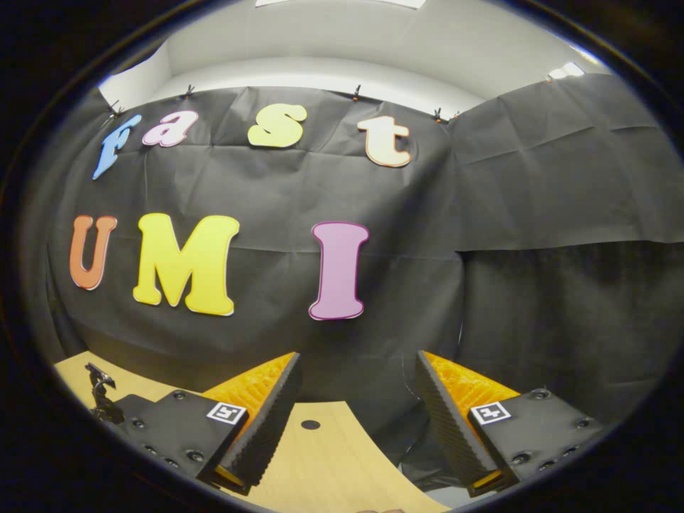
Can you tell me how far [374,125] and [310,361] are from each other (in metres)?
1.004

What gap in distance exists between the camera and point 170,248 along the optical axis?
20.27 inches

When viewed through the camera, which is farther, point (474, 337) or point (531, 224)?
point (474, 337)

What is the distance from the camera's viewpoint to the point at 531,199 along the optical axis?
525 mm

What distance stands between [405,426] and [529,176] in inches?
45.61

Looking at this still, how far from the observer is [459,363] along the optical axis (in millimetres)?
686

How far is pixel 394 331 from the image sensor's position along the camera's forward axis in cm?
70.0

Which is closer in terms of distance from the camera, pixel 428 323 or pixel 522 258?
pixel 522 258

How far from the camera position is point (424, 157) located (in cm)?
79.2

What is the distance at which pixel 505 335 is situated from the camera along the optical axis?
0.571 meters

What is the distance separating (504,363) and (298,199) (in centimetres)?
92.1

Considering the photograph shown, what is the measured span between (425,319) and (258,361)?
55.9 cm

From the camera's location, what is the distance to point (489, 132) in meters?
0.640

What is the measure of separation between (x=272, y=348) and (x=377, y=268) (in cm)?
41.7

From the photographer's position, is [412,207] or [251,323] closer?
[251,323]

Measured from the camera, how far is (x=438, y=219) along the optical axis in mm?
775

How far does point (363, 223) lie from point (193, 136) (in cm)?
72.3

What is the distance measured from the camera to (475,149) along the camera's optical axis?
71.1 centimetres

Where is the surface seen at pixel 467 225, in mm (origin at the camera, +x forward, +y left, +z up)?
(739, -458, 132)

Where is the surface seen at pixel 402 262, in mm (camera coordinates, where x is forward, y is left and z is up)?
(729, -197, -22)

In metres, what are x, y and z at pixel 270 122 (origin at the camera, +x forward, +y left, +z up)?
(0.671, 0.272, 0.552)
